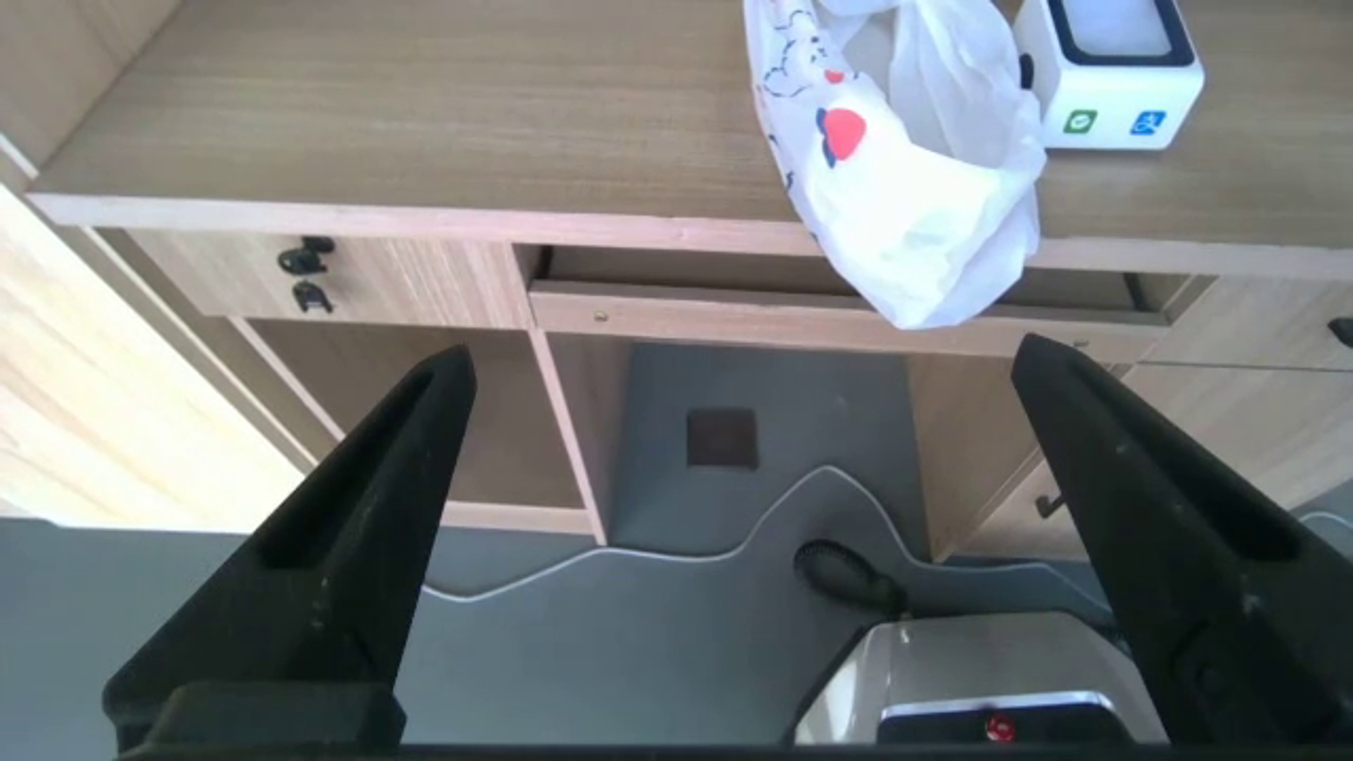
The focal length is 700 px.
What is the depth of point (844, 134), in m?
0.34
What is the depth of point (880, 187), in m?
0.34
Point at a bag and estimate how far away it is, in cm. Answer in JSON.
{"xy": [910, 170], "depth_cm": 33.0}
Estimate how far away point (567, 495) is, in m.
0.98
